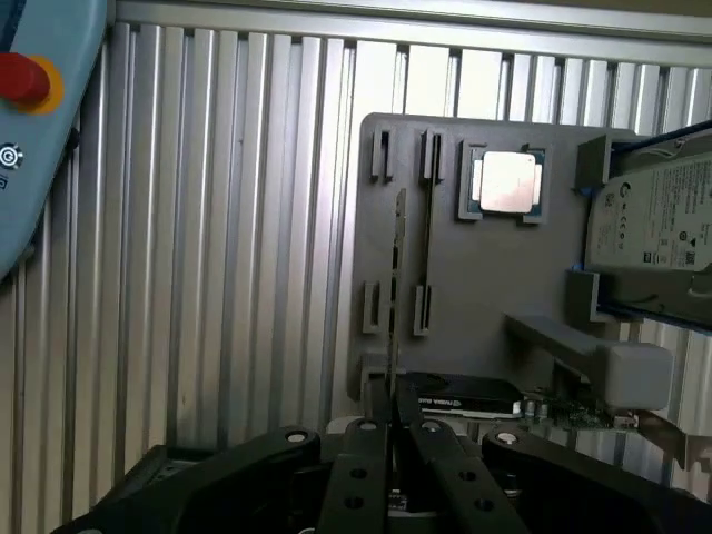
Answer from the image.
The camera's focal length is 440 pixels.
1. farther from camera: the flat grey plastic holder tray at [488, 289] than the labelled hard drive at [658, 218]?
yes
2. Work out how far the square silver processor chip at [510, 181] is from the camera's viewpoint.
31.2 cm
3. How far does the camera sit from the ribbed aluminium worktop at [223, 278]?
33.5 cm
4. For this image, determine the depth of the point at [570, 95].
33.0 cm
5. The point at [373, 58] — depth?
32.7 cm
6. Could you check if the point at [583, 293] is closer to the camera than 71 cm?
yes
